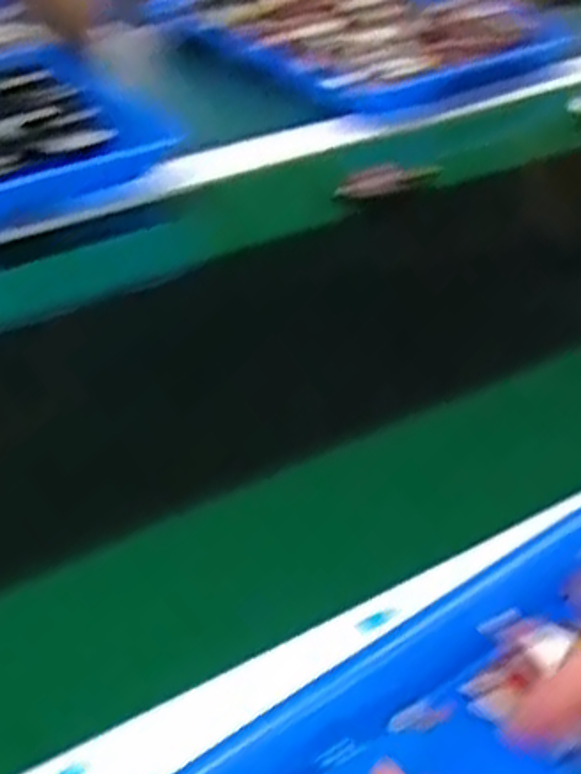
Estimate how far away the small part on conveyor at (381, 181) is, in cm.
78.6
